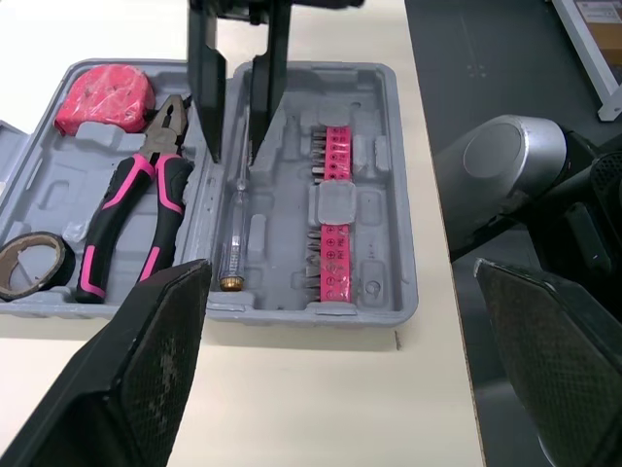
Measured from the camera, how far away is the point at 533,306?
7.7cm

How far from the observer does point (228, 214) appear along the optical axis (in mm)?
230

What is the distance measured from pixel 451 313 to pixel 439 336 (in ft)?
0.050

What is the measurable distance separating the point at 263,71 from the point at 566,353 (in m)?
0.161

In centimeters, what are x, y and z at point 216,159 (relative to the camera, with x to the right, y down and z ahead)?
(-4.9, -4.0, 19.2)

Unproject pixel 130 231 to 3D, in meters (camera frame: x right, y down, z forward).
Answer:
(-0.109, -0.004, 0.227)

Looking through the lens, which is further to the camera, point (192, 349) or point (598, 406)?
point (192, 349)

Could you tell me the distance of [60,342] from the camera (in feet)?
0.666

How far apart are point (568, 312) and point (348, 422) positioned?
14.4 cm

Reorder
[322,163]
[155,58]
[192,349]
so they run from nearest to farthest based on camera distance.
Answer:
[192,349]
[322,163]
[155,58]

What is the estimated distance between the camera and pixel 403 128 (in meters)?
0.275

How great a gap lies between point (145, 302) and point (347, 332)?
15.0cm

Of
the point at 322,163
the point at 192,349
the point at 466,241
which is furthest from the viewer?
the point at 466,241

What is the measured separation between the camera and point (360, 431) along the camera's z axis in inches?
7.28

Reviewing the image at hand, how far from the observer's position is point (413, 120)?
11.02 inches

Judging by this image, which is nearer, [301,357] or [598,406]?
[598,406]

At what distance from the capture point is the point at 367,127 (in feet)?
0.874

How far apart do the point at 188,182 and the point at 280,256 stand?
7.8 cm

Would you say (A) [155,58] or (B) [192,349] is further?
(A) [155,58]

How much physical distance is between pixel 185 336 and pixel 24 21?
0.420 metres

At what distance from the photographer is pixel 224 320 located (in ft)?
0.650

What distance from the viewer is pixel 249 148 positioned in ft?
0.826

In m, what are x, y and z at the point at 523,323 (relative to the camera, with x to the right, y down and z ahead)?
(0.044, 0.018, 0.080)
